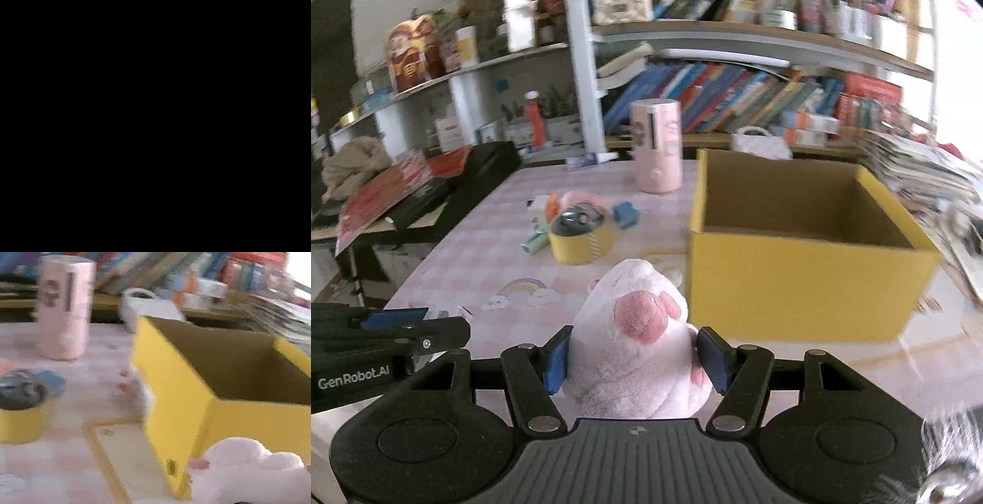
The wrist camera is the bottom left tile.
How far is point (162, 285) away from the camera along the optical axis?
0.906 meters

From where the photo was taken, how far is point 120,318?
2.721 feet

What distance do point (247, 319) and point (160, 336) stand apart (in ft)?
2.060

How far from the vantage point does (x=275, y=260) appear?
3.432 feet

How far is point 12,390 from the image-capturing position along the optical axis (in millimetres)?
377

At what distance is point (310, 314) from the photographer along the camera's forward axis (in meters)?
0.875

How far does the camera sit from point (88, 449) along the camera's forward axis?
393mm

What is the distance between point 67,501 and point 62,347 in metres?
0.311

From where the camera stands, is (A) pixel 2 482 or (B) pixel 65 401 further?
(B) pixel 65 401

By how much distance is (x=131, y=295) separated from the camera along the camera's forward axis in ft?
2.809

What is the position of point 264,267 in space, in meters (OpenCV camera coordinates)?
(0.331, -0.335, 1.014)

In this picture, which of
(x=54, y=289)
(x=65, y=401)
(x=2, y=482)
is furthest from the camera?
(x=54, y=289)

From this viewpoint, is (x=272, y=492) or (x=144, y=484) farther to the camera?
(x=144, y=484)

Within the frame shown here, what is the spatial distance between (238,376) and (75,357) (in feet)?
0.881

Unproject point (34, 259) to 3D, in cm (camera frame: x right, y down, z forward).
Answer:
(-25.6, -27.6, 75.1)

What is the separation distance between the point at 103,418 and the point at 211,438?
17.8 centimetres

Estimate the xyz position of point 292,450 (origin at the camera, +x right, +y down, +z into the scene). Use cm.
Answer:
(15.3, 7.3, 37.3)

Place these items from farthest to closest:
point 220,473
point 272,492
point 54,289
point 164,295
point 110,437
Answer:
point 164,295
point 54,289
point 110,437
point 220,473
point 272,492

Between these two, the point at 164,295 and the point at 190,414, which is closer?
the point at 190,414

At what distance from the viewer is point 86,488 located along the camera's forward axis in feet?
1.111

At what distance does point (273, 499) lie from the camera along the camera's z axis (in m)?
0.178

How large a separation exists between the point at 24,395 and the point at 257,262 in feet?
2.863

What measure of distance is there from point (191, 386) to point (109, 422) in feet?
0.495
